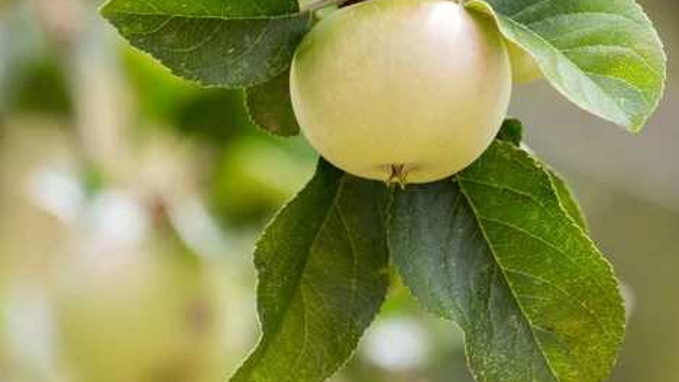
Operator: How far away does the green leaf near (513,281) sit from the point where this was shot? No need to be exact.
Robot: 45 centimeters
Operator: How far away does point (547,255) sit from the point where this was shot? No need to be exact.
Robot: 45 centimeters
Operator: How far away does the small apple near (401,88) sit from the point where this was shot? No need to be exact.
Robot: 42 centimeters
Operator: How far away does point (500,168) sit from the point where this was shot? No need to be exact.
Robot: 46 centimeters
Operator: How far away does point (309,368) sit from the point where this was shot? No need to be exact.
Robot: 46 centimeters
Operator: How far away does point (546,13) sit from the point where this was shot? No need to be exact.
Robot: 42 centimeters
